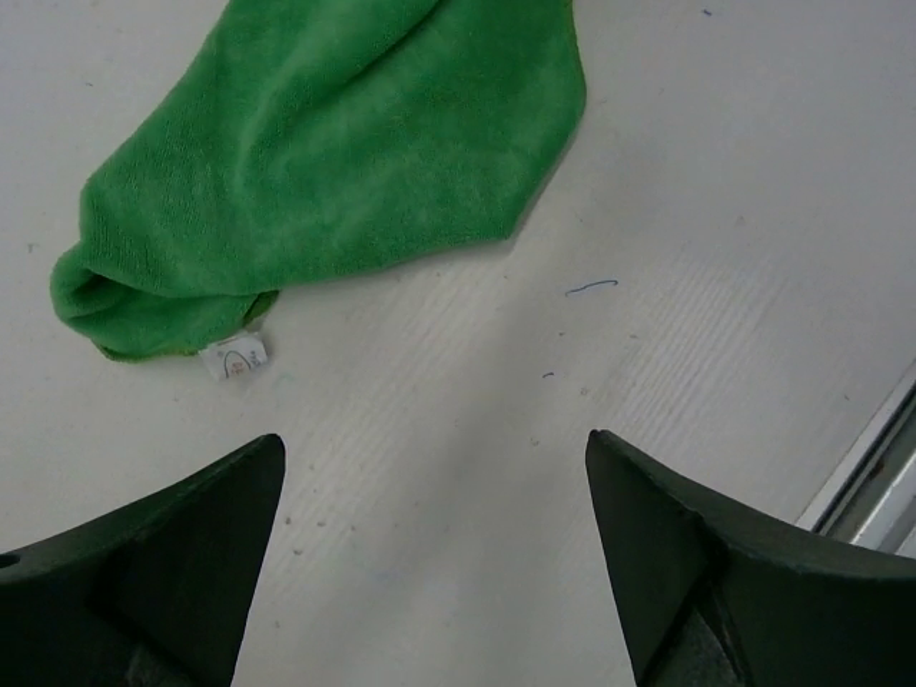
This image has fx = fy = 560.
[INFO] the green towel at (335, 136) left/right of gripper: Left
[INFO] distance camera to the green towel: 244 millimeters
